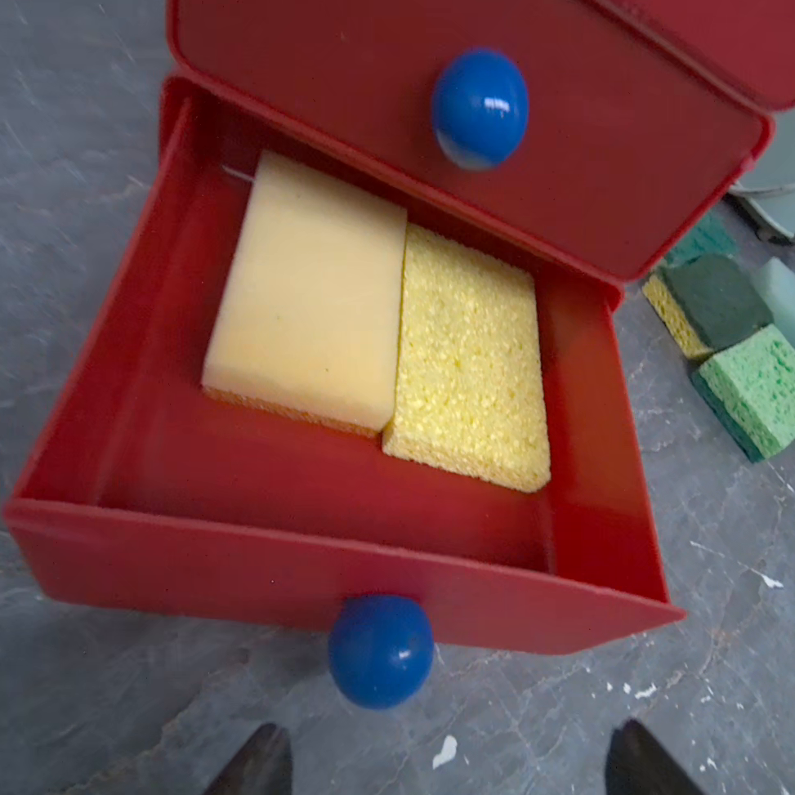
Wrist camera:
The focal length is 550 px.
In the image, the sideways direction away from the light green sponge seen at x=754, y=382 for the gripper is left.
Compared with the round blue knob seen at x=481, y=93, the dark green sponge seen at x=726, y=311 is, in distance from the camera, farther.
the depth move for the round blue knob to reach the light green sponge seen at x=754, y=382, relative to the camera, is farther
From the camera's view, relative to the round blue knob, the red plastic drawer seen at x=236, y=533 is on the left.
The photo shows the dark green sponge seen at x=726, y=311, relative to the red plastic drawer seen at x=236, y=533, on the right.
